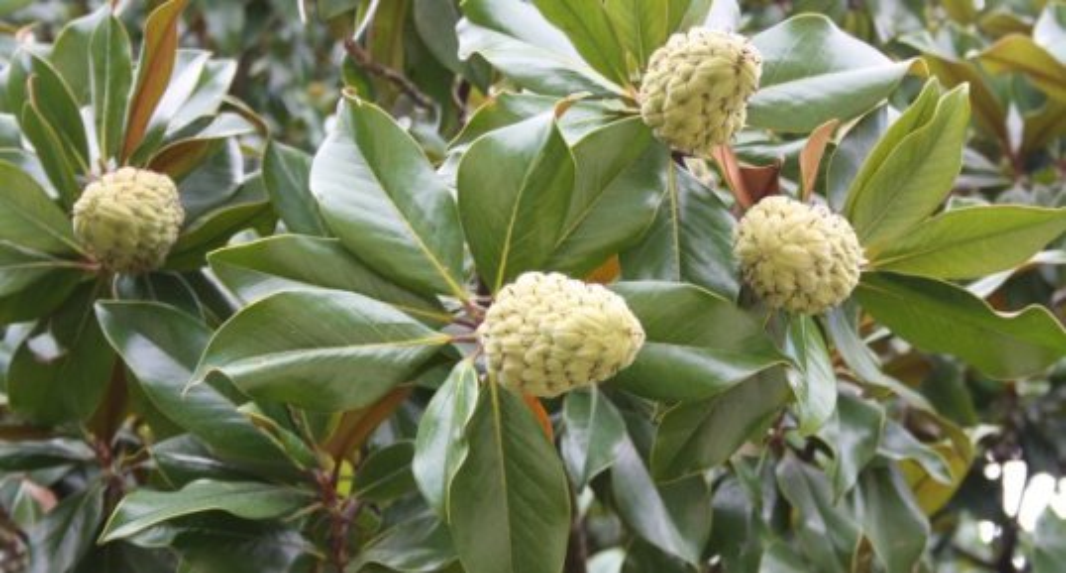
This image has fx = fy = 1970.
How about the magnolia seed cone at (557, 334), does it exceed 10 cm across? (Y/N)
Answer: N
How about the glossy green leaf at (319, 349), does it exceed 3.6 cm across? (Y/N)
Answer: Y
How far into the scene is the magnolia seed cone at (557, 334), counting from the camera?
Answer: approximately 97.6 cm
